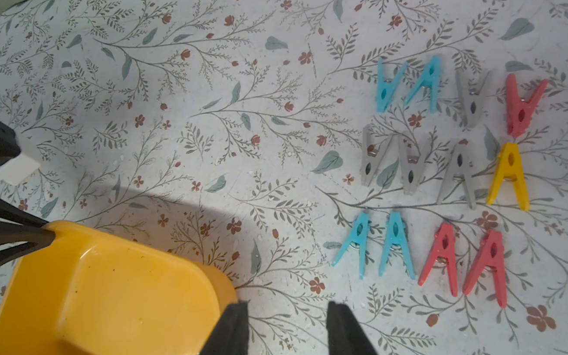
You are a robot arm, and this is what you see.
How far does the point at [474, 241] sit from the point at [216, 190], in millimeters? 265 millimeters
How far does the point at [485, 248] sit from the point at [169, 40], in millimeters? 454 millimeters
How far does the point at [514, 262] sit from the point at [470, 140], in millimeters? 105 millimeters
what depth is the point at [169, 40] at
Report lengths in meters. 0.420 meters
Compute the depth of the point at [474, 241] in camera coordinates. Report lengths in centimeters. 26.3 centimeters
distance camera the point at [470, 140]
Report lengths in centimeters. 27.8 centimeters
